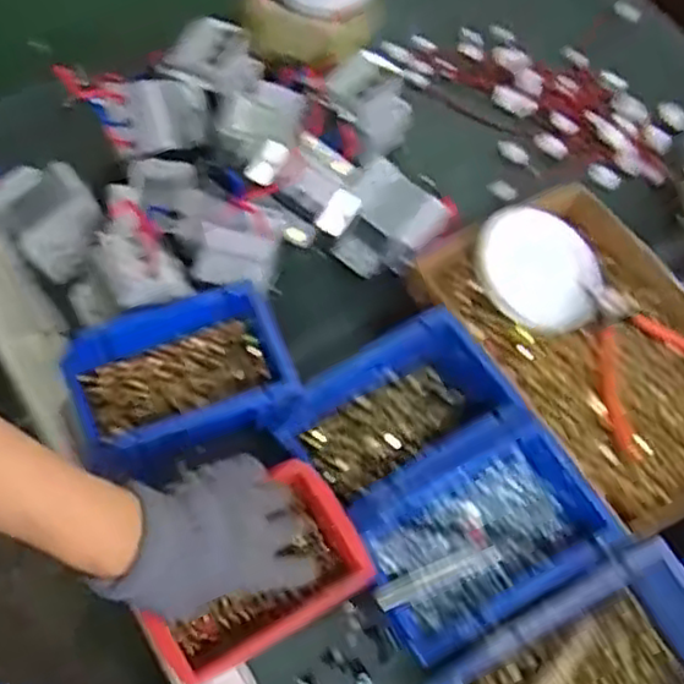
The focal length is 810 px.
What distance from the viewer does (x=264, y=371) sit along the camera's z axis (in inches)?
24.54

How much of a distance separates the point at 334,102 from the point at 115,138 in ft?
0.645

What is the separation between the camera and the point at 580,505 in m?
0.567

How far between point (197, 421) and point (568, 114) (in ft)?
1.604

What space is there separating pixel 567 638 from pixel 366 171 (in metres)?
0.385

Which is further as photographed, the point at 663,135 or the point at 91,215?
the point at 663,135

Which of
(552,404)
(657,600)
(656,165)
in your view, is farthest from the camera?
(656,165)

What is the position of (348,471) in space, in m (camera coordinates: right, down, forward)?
(0.004, 0.098, 0.604)

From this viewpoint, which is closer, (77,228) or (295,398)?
(295,398)

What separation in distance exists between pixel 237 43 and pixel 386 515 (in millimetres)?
449

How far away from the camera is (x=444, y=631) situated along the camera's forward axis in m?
0.545

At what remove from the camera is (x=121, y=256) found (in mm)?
613

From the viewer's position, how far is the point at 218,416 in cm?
56.8

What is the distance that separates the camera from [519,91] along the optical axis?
82.0cm

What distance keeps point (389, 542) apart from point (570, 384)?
7.32 inches

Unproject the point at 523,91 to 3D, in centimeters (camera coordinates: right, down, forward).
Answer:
(17.6, -24.5, 82.2)

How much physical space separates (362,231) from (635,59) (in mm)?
456

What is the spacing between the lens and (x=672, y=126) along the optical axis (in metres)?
0.834

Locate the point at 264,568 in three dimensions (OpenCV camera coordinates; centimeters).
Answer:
(-5.0, 14.6, 51.2)

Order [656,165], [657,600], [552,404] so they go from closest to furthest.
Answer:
[657,600] < [552,404] < [656,165]

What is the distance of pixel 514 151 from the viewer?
0.790 m

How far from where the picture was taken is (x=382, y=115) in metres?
0.739

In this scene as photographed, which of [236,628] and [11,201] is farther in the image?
[11,201]
